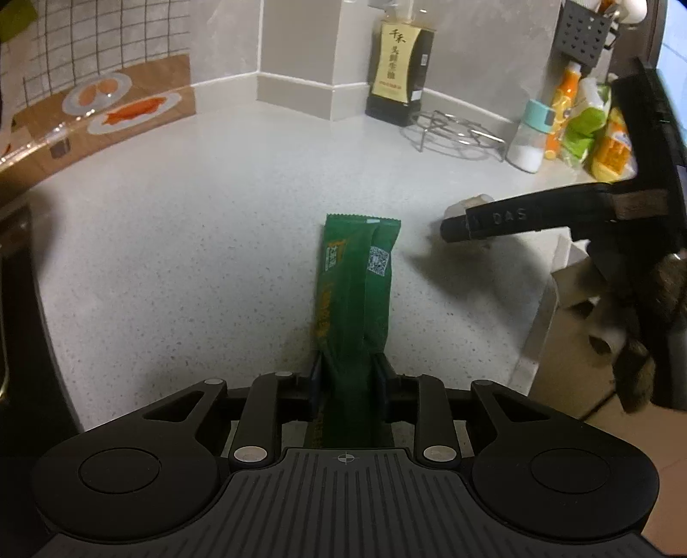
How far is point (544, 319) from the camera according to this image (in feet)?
0.711

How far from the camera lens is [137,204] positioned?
0.270m

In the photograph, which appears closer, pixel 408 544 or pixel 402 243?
pixel 408 544

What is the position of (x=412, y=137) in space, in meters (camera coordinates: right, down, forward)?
(0.108, -0.230, 0.462)

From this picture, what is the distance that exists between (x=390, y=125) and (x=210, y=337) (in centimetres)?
46.3

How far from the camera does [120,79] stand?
0.328m

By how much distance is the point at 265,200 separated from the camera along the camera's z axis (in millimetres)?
288

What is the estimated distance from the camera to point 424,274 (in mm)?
238

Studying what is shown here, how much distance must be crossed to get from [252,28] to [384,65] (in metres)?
0.267

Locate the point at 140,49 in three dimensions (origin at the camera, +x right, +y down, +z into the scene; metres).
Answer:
(-0.316, -0.363, 0.319)

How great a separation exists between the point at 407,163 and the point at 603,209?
0.283 metres

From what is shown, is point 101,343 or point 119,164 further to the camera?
point 119,164

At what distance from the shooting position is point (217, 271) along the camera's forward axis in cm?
21.9

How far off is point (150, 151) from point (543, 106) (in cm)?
58.8

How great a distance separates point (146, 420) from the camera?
6.4cm

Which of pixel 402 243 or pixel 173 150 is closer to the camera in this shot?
pixel 402 243

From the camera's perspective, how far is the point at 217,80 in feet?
1.521
